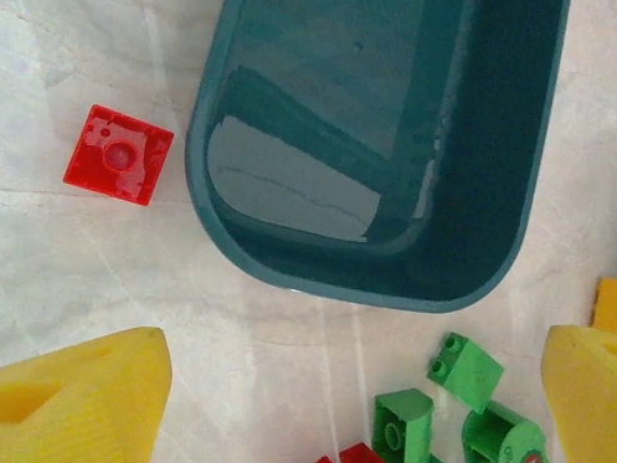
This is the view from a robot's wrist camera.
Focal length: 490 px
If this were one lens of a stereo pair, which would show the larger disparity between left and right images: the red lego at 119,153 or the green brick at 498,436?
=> the red lego
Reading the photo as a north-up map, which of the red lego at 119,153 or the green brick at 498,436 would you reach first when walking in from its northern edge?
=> the red lego
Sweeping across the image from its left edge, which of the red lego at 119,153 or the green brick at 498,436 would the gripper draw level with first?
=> the red lego
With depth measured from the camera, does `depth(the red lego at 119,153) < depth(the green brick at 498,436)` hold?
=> yes
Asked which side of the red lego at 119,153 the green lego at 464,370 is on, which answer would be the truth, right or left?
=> right
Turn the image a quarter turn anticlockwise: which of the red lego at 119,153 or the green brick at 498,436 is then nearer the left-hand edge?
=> the red lego
